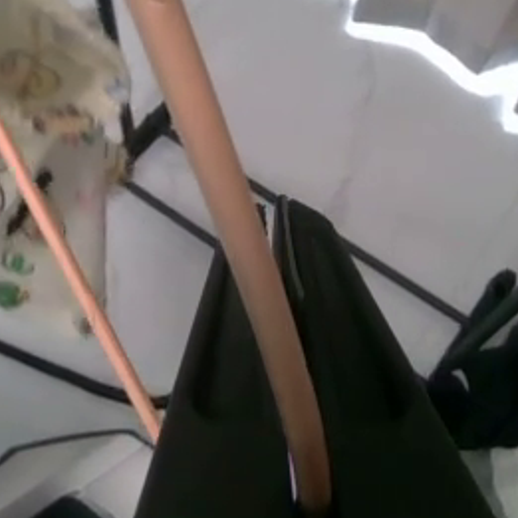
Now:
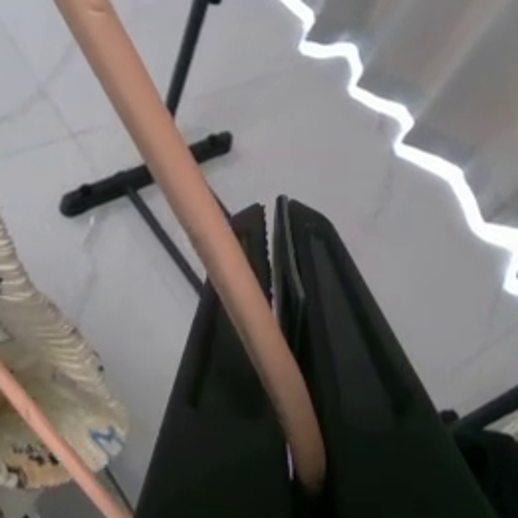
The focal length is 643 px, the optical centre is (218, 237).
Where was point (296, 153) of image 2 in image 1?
[266, 69]
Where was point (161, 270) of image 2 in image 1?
[177, 242]
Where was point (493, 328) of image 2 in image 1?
out of view
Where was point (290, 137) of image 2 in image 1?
[254, 55]
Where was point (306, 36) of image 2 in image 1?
out of view
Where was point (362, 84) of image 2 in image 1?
out of view
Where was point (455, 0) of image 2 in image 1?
out of view
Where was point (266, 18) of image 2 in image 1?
out of view
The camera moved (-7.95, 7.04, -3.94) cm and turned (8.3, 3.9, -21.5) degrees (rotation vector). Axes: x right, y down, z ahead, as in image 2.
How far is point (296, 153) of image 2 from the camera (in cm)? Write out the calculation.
In image 1: (266, 69)
Lens distortion: small
With the camera's turn undone = (266, 69) rotated by (-8.3, -3.9, 21.5) degrees = (262, 184)
Disparity in x = 262 − 296 = -34 px
Pixels from centre = 262 − 218 = 44 px
Depth = (focal length × move right − pixels from centre × move ahead) / disparity = (643 × (-7.95) − 44 × (-3.94)) / (-34) = (-5111.85 − (-173.36)) / (-34) = -4938.49 / (-34) = 145.2 cm
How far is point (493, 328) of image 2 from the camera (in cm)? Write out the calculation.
In image 1: out of view, so can't triangulate
Estimated depth ≈ 126.4 cm
